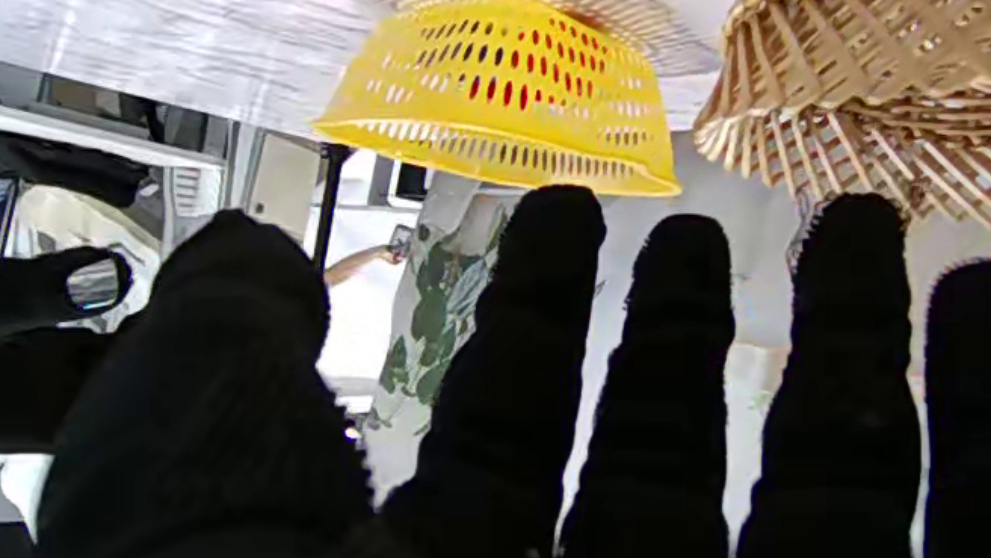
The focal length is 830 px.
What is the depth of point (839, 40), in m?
0.210
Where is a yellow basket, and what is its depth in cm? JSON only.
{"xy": [494, 93], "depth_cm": 34.0}
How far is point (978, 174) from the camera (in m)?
0.365
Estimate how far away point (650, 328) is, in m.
0.135
